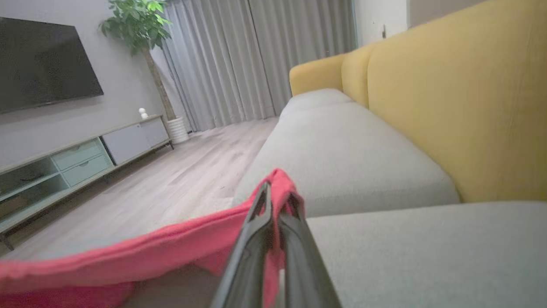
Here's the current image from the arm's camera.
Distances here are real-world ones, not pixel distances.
Query: how far away is pixel <304, 68> from pixel <81, 8>
Result: Approx. 2.54 meters
Query: Compute the depth of pixel <48, 141> in camera coordinates.
Result: Approx. 1.87 meters
Query: distance from camera to pixel <81, 8>?
Result: Approx. 2.35 meters
Query: How far does pixel <63, 155> lie from the point of view of this shot?
Result: Approx. 1.67 meters
Query: Looking at this photo, is pixel <285, 94> farther from the camera than pixel <31, 117>?
Result: Yes
